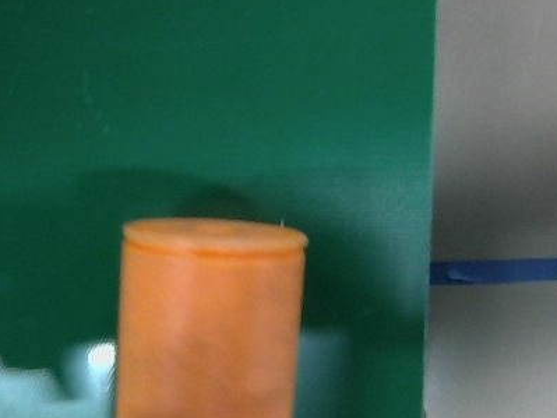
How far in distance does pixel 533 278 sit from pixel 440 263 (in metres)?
0.044

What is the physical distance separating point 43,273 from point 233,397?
0.062 metres

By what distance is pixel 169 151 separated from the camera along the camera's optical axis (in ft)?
0.570

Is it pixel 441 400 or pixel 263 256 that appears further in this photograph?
pixel 441 400

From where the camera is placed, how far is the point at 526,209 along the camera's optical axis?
28.3cm

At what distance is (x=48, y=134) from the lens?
16.6 cm

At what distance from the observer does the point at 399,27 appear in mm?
184

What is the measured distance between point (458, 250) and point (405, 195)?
0.098 m

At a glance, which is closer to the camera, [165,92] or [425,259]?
[165,92]

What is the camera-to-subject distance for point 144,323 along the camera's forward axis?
6.01 inches

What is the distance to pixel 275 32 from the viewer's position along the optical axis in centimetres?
17.7

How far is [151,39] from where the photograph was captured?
0.170 metres

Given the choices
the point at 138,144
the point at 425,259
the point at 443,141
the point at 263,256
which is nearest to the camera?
the point at 263,256

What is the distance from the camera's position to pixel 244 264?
14.9 centimetres

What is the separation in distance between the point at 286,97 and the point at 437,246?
0.124 m

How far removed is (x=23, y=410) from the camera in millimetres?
172

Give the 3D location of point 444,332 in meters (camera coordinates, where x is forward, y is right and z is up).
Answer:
(0.280, 0.070, -0.052)

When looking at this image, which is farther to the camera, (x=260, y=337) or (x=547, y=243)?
(x=547, y=243)

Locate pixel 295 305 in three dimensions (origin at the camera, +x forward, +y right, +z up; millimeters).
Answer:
(165, 4, -25)

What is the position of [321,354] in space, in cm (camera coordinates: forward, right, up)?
(19.0, 1.3, -4.3)

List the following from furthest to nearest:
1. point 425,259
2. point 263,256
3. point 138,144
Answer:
point 425,259
point 138,144
point 263,256

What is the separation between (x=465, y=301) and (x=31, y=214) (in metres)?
0.188

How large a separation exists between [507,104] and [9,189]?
7.88 inches
